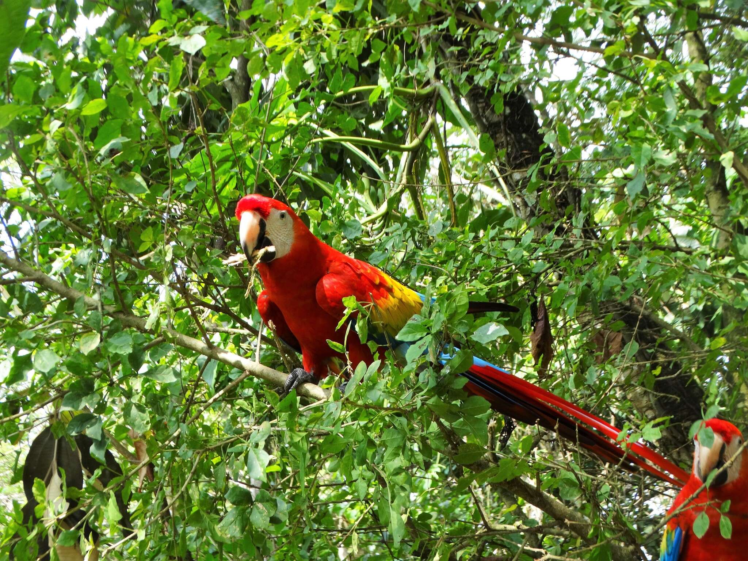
Looking at this photo, what's the depth of the dried brown leaf located at (541,340)?
About 1.27 metres.

Of the scarlet macaw located at (393,303) and pixel (512,122), which one is farther from the camera?
Pixel (512,122).

hey which is further back, pixel (662,390) or pixel (277,275)
Pixel (662,390).

Give me the range from the camera to pixel (285,247).
About 1.25 metres.

need distance the dried brown leaf located at (541,340) to the scarlet macaw located at (393,303)
About 0.23 metres.

